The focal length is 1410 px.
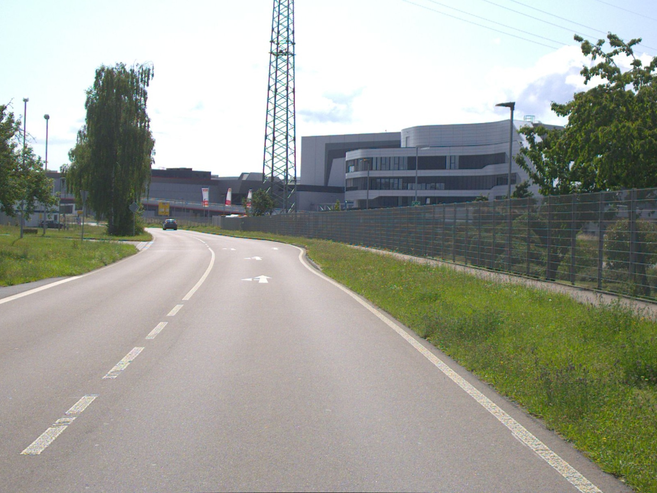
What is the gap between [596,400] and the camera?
1064 cm

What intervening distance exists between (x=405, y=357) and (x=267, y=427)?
17.7ft

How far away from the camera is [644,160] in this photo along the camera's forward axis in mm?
31312

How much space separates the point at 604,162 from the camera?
112ft

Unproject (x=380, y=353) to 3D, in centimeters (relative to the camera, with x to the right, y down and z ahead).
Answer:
(59, 122, 1611)

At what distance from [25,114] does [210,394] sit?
3450 cm

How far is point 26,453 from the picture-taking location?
29.9 feet

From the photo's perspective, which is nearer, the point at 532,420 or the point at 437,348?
the point at 532,420

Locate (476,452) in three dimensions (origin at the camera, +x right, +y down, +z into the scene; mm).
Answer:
(986, 1360, 9402)

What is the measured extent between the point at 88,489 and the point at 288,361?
738 cm

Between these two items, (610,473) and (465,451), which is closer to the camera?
(610,473)

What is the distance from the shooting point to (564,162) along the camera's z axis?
36984mm

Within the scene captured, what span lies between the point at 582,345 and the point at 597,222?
1598 centimetres

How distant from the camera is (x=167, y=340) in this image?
1775cm

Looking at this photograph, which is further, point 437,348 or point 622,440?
point 437,348

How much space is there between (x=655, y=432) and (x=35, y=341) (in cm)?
980

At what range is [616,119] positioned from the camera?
32061 mm

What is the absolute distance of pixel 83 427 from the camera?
1035cm

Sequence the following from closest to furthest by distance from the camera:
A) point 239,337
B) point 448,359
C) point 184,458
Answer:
point 184,458, point 448,359, point 239,337

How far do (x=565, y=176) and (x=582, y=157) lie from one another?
489cm

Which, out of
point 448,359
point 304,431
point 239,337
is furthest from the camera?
point 239,337

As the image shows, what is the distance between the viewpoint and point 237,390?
41.4 feet

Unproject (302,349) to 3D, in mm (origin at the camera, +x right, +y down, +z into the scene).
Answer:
(-312, 1215, 16706)
